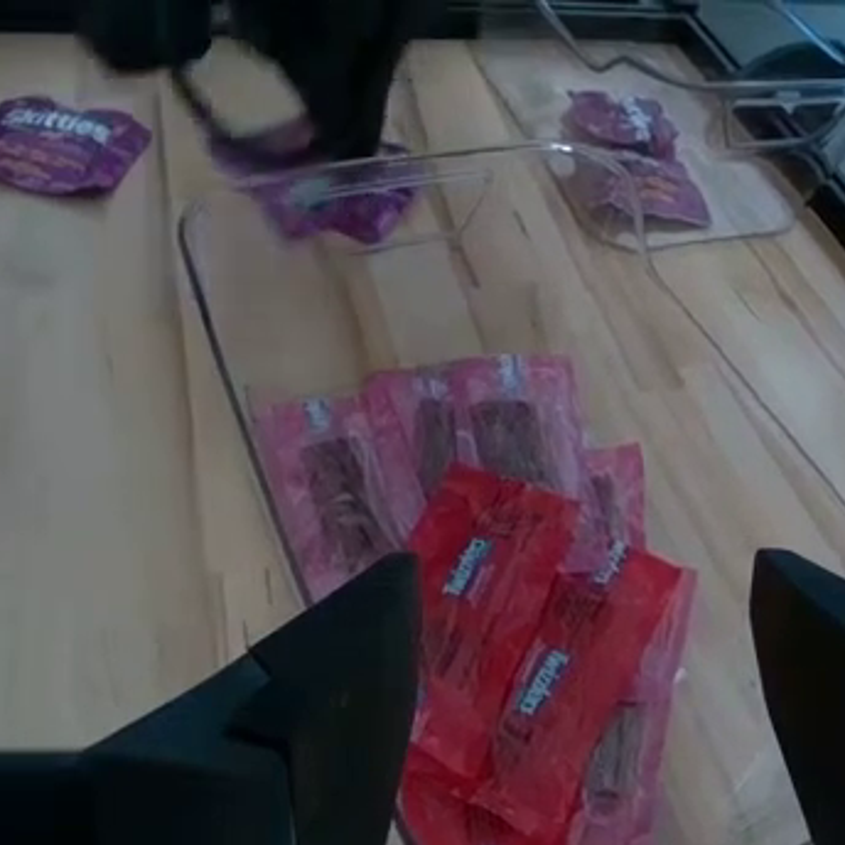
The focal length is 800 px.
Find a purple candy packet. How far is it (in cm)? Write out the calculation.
Position in the image: (625, 124)
Edges: (567, 109), (675, 133)
Size in the image = sqrt((675 - 567)^2 + (133 - 109)^2) = 111 px
Actual size ≈ 7.2 cm
Distance from the camera = focal length * actual size / size in the image = 800 * 7.2 / 111 = 51.9 cm
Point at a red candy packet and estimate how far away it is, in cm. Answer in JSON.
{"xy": [494, 529], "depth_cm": 30.0}
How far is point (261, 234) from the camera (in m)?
0.409
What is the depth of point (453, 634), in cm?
27.3
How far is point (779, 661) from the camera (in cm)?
9.1
